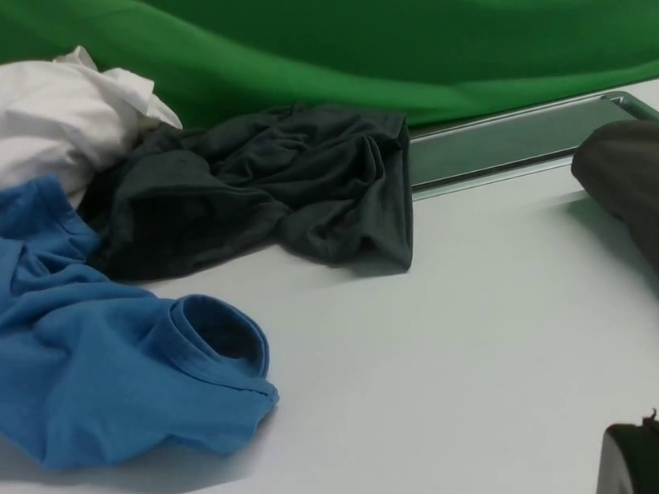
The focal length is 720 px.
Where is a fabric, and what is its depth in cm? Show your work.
Location: (292, 173)
Opposite edges: (86, 197), (409, 184)
Size in pixels = √((409 − 86)² + (197 − 184)²) = 323 px
Actual size ≈ 23.8 cm
Distance = focal length × actual size ÷ size in pixels = 720 × 23.8 ÷ 323 = 53.1 cm
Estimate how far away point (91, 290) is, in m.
0.402
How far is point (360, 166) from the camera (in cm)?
53.5
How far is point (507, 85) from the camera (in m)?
0.644
